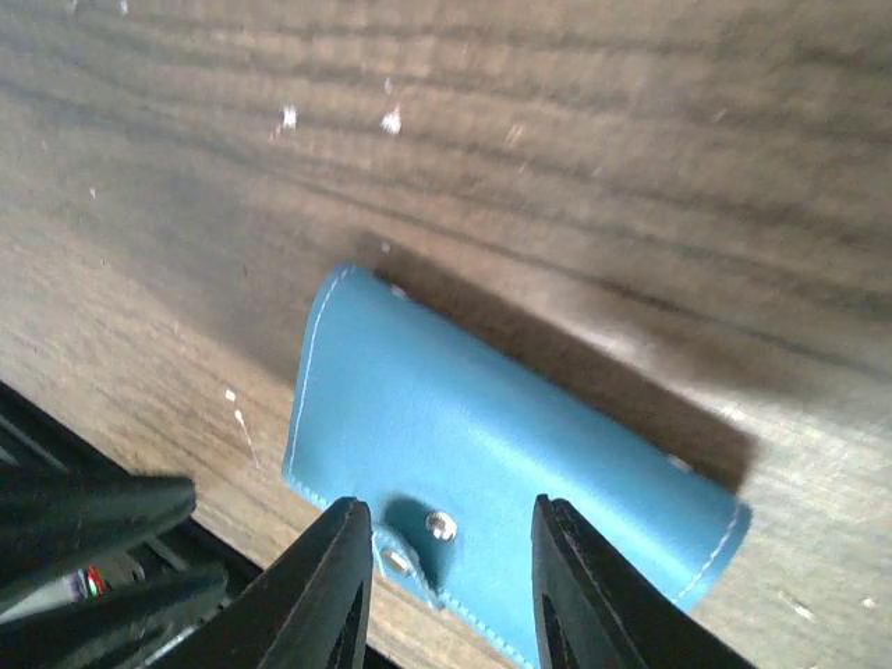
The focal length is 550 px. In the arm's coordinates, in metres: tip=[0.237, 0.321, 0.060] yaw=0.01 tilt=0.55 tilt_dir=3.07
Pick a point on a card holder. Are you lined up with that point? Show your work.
Card holder: at (416, 421)
Going straight down, the gripper lands at: (515, 457)
Error right in the picture ≈ -0.025 m
Error up in the picture ≈ 0.000 m
Picture right, in the arm's axes = (cos(yaw), sin(yaw)) = (cos(0.01), sin(0.01)) = (1.000, 0.010)
Picture up, in the arm's axes = (-sin(yaw), cos(yaw)) = (-0.010, 1.000)
Move = error right × picture right + error up × picture up = -0.025 × (1.000, 0.010) + 0.000 × (-0.010, 1.000) = (-0.025, 0.000) m
New position = tip + move = (0.237, 0.321) + (-0.025, 0.000) = (0.212, 0.321) m
Distance to move = √((-0.025)² + 0.000²) = 0.025 m
Lined up (within 0.02 m)? 0.025 ≥ 0.02, so no
